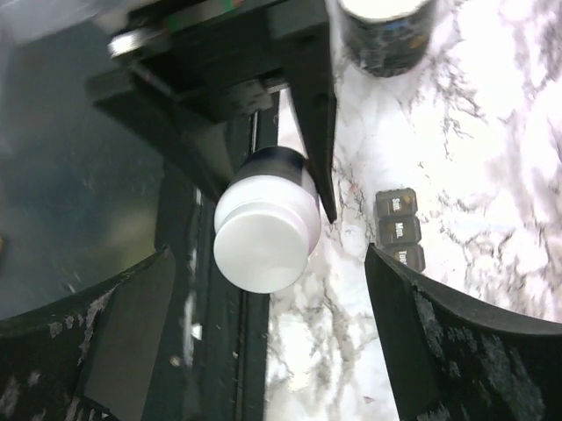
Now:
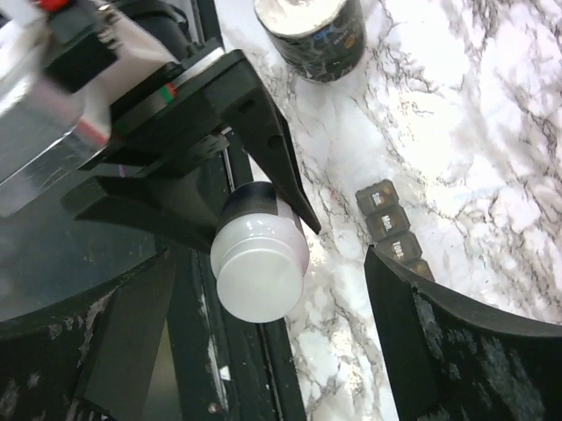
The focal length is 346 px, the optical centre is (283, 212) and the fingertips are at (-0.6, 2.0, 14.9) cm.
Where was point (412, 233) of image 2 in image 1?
[420, 247]
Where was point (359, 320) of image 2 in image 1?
[343, 316]
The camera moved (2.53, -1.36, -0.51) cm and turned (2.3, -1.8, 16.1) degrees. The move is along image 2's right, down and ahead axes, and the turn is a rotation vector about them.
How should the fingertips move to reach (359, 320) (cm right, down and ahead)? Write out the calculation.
Same point in image 1: (343, 316)
Lens distortion: small
Without the rotation = (343, 316) rotated by (-2.3, 1.8, -16.1) degrees = (384, 309)
Disparity in x = 384 - 359 = 25 px
Pixels from centre = 384 - 283 = 101 px
Depth = (focal length * move right - pixels from centre * move ahead) / disparity = (346 * 2.53 - 101 * (-0.51)) / 25 = (875.38 - (-51.51)) / 25 = 926.89 / 25 = 37.1 cm
Right of the camera: about 8.2 cm
Down from the camera: about 11.7 cm
Offset = (right, down, depth) - fingertips = (8.2, 11.7, 37.1) - (-0.6, 2.0, 14.9) = (8.8, 9.7, 22.2) cm
Between the fingers? no
